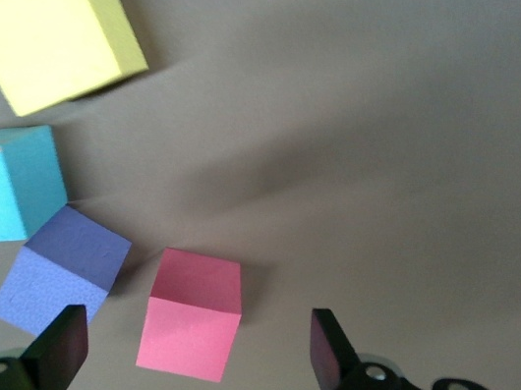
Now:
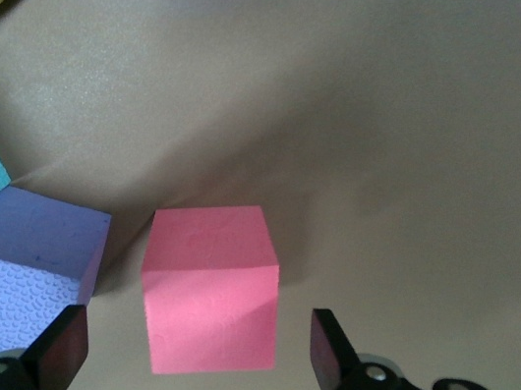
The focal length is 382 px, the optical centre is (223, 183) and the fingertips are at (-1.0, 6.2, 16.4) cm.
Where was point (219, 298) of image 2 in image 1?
[196, 326]
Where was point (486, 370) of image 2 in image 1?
out of view
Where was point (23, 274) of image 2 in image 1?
[71, 279]
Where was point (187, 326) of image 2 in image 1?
[169, 340]
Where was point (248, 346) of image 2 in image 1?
[206, 362]
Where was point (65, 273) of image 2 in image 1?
[99, 285]
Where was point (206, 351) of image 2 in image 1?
[177, 359]
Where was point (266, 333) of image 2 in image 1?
[221, 357]
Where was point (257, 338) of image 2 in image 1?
[214, 358]
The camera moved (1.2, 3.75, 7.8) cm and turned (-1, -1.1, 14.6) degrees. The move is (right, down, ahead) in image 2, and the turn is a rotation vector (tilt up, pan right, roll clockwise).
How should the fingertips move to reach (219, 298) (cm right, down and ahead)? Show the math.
Match in image 1: (196, 326)
Lens distortion: small
Corrected for the turn = (196, 326) rotated by (1, 1.1, -14.6) degrees = (239, 320)
Parallax in y = 320 - 298 = 22 px
Pixels from centre = 320 - 183 = 137 px
Depth = (focal length · move down - pixels from centre · move ahead) / parallax = (382 · 3.75 - 137 · 7.8) / 22 = (1432.5 - 1068.6) / 22 = 363.9 / 22 = 16.5 cm
Right of the camera = (x - centre x) · depth / focal length = (219 - 223) · 16.5 / 382 = -0.2 cm
Down from the camera = (y - centre y) · depth / focal length = (298 - 183) · 16.5 / 382 = 5.0 cm
From the fingertips = (right, down, depth) - fingertips = (-0.2, 5.0, 16.5) - (-1.0, 6.2, 16.4) = (0.8, -1.2, 0.1) cm
Between the fingers? maybe
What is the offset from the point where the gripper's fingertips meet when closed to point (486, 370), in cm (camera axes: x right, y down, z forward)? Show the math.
Match in image 1: out of view, so can't triangulate
Depth by eye ≈ 26.9 cm
Right of the camera ≈ 18.7 cm
Down from the camera ≈ 13.3 cm
From the fingertips = (right, down, depth) - fingertips = (18.7, 13.3, 26.9) - (-1.0, 6.2, 16.4) = (19.7, 7.1, 10.5) cm
Between the fingers? no
